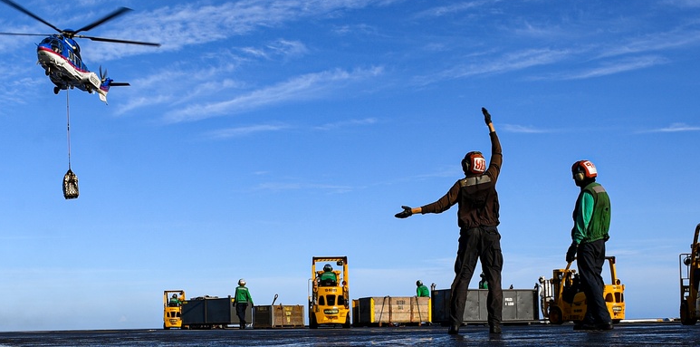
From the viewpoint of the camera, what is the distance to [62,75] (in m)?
31.9

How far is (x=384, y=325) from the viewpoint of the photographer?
1299 inches

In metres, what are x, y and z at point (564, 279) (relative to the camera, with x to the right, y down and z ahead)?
(5.39, 2.66, 24.42)

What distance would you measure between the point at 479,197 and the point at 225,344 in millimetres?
3358

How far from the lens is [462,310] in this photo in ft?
36.6

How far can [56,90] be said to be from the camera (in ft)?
106

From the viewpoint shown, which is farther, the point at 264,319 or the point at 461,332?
the point at 264,319

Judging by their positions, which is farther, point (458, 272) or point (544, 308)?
point (544, 308)

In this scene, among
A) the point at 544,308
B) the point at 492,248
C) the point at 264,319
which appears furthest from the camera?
the point at 264,319

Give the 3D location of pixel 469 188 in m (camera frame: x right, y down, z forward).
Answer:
(1.37, 0.18, 11.10)

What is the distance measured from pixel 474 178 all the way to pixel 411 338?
2.17 metres

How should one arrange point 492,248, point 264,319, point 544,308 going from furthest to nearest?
point 264,319
point 544,308
point 492,248

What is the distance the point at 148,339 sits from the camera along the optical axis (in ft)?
43.9

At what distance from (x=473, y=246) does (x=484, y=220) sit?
334mm

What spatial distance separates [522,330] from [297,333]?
11.7 ft

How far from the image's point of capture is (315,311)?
1163 inches

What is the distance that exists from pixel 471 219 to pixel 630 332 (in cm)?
212

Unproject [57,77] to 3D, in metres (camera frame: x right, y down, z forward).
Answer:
(-9.70, -3.18, 31.90)

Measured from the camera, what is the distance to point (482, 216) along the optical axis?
11119mm

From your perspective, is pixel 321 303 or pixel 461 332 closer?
pixel 461 332

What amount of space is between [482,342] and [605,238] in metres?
3.36

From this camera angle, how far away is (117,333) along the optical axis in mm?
21108

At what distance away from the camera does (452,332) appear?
1094 centimetres
